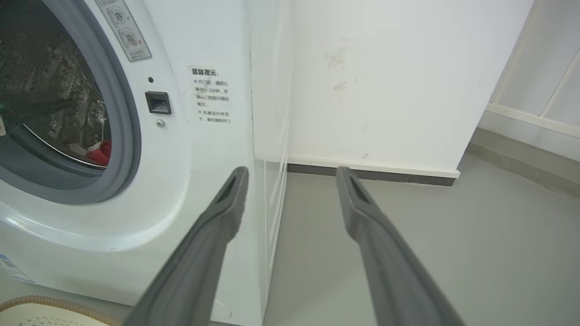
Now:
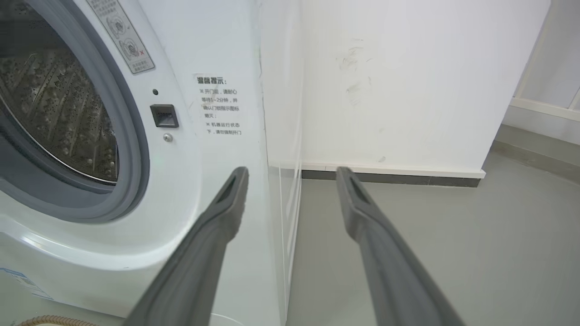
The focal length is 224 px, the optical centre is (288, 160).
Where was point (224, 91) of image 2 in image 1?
[216, 83]
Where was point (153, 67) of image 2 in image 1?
[149, 56]
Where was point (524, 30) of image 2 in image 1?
[502, 40]
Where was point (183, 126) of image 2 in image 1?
[175, 112]
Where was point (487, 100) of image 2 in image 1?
[464, 104]
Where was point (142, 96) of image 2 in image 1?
[138, 83]
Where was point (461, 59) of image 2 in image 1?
[442, 64]
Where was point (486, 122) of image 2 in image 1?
[462, 125]
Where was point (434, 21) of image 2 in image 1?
[418, 26]
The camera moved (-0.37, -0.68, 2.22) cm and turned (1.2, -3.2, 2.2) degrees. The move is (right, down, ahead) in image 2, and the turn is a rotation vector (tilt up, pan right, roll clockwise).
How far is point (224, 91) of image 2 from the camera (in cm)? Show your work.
In image 1: (216, 83)
Lens distortion: small
Without the rotation = (216, 83) rotated by (-1.2, 3.2, -2.2) degrees = (227, 92)
Parallax in x = 227 - 224 = 3 px, too small to triangulate
Estimated depth ≈ 17.1 cm
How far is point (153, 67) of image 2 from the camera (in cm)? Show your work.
In image 1: (149, 56)
Lens distortion: small
Without the rotation = (149, 56) rotated by (-1.2, 3.2, -2.2) degrees = (163, 70)
Parallax in x = 163 - 153 = 10 px
Pixels from centre = 163 - 288 = -125 px
Depth = (focal length * move right - pixels from centre * move ahead) / parallax = (224 * (-0.37) - (-125) * 2.22) / 10 = (-82.88 - (-277.5)) / 10 = 194.62 / 10 = 19.5 cm
